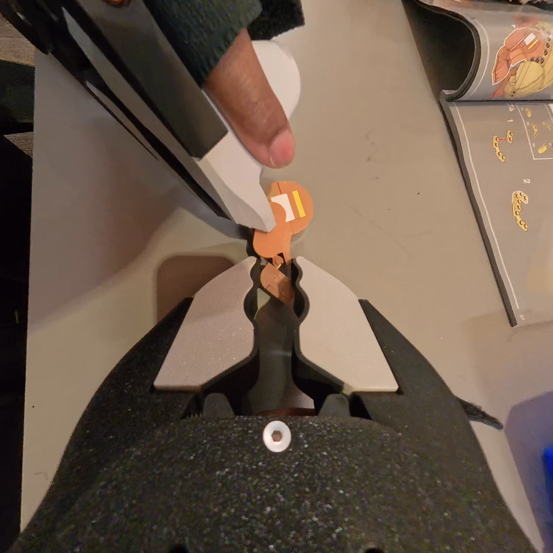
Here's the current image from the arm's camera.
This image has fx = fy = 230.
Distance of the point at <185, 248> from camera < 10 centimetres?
No
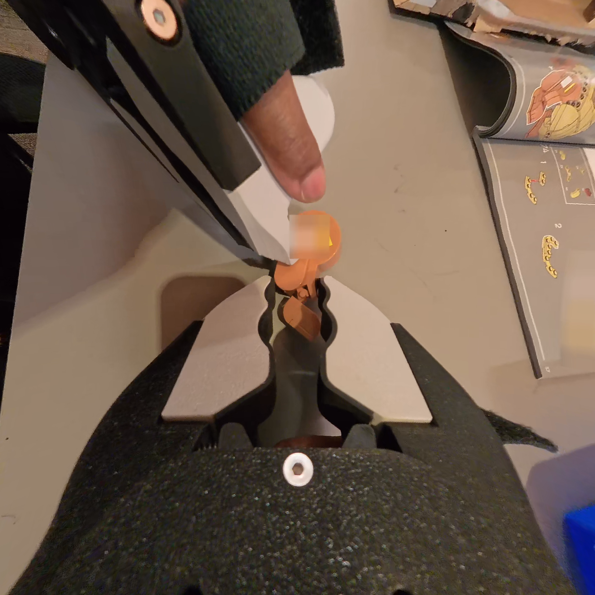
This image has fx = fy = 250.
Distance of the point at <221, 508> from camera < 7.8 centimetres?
Yes
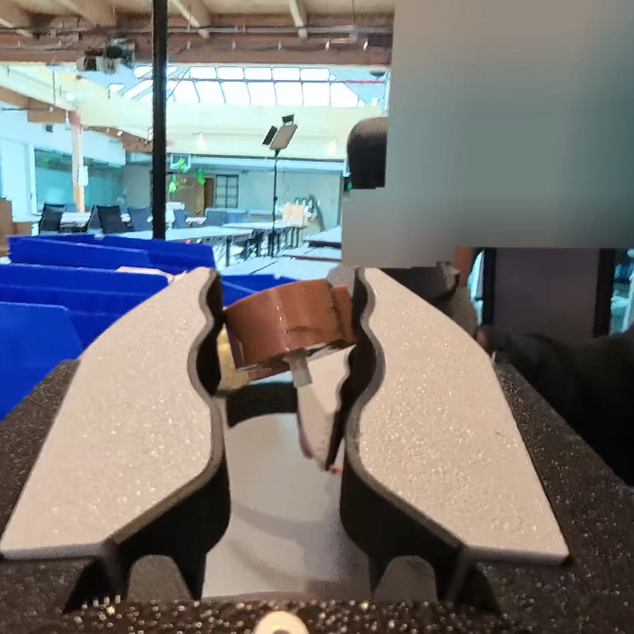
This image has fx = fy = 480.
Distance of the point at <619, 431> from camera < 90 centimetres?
Yes
